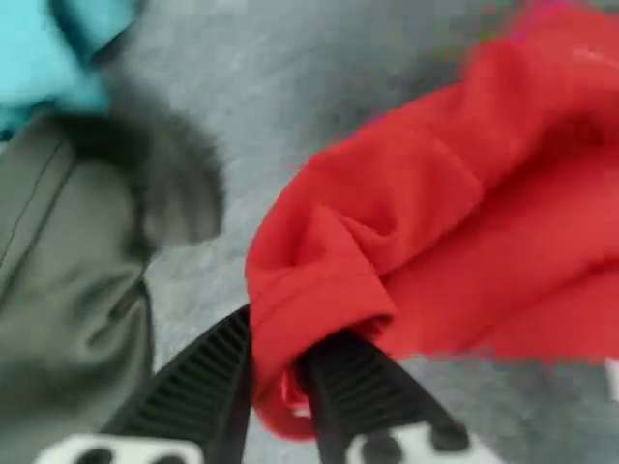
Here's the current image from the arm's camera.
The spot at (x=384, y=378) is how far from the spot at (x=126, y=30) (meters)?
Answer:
It comes to 0.183m.
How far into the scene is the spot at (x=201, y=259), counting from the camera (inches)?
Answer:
It's 8.1in away.
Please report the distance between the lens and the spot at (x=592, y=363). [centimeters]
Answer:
20.1cm.
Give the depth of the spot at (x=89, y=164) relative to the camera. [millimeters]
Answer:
It's about 152mm away.
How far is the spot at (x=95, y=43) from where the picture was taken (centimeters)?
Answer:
Roughly 17.9cm from the viewpoint.
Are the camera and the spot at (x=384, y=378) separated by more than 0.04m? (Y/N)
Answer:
Y.
